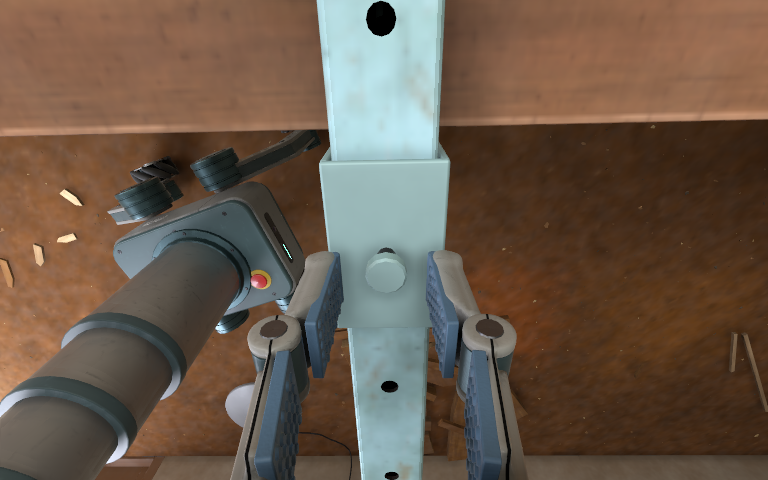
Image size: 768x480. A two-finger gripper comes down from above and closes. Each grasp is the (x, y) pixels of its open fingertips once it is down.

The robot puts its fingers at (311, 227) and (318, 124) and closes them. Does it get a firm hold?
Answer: No

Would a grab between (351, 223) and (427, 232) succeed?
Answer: No

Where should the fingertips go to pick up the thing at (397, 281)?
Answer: [[343, 258], [429, 259]]

